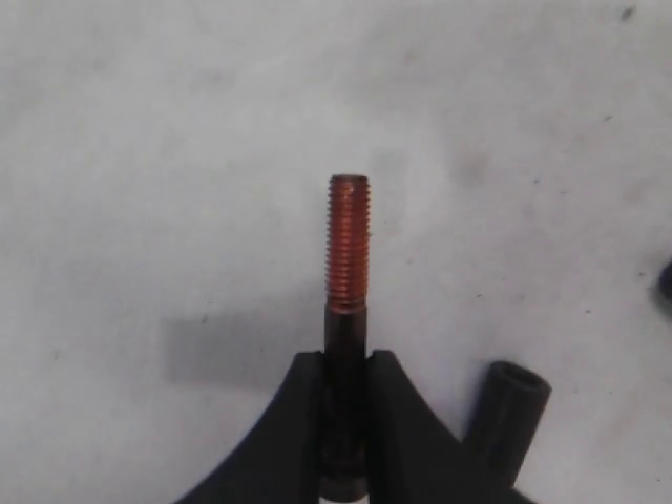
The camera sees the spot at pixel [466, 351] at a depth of 16.0 centimeters.
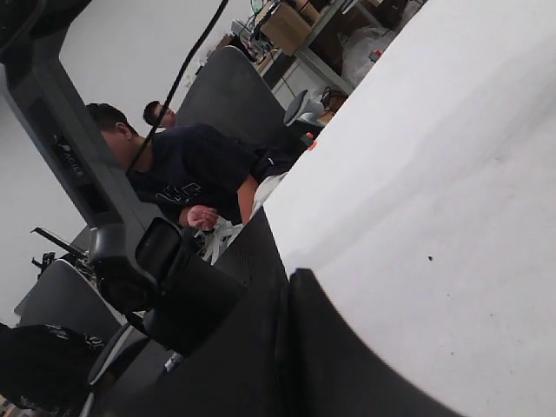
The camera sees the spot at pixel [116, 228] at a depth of 38.3 centimeters.
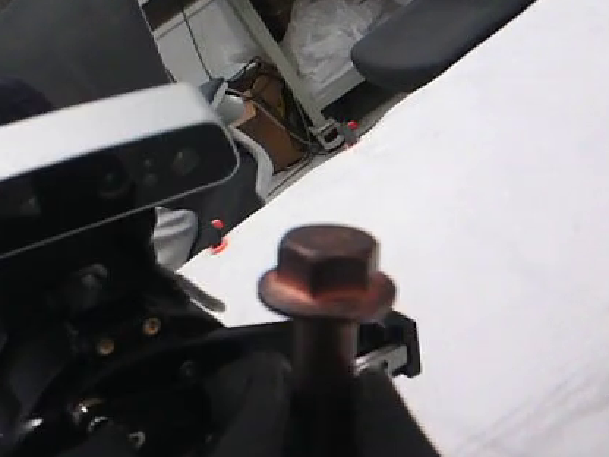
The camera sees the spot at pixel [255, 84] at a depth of 239.6 centimeters.
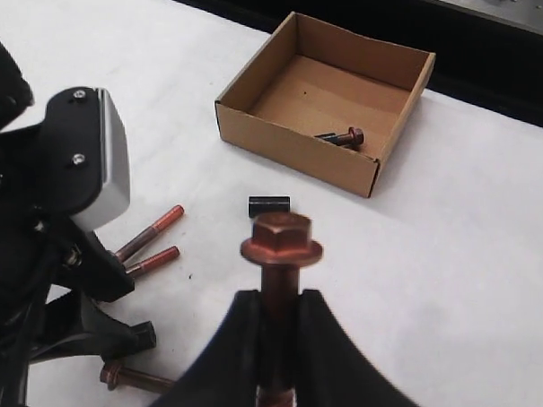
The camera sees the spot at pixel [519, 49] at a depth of 42.3 centimeters.
